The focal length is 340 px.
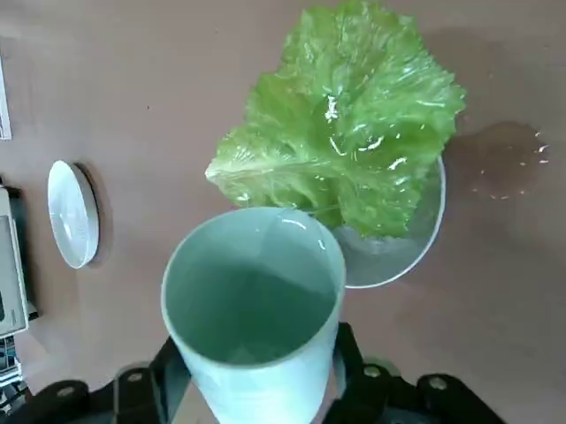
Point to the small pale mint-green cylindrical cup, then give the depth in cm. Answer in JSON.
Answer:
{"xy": [251, 314], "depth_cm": 17.0}

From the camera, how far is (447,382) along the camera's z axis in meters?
0.095

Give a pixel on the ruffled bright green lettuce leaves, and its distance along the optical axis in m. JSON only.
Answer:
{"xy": [344, 155], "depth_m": 0.190}

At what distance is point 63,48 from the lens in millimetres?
539

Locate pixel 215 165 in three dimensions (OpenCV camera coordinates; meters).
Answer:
(-0.048, -0.033, 0.238)

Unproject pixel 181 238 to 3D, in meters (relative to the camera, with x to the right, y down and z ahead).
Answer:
(-0.120, 0.030, 0.401)

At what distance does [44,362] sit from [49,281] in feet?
0.971

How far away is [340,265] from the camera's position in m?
0.120

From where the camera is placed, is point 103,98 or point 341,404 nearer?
point 341,404

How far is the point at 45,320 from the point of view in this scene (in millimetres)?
839

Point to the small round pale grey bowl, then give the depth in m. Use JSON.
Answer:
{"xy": [398, 256], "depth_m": 0.190}

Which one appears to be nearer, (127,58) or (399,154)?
(399,154)

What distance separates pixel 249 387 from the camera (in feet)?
0.354

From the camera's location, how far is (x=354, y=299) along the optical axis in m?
0.262

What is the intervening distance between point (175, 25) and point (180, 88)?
2.52 inches

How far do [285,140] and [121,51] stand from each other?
0.347 metres

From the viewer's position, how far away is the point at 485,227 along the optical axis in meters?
0.198

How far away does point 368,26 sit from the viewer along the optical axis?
16.5cm

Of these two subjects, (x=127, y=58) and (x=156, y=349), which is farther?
(x=156, y=349)

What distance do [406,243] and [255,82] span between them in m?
0.190
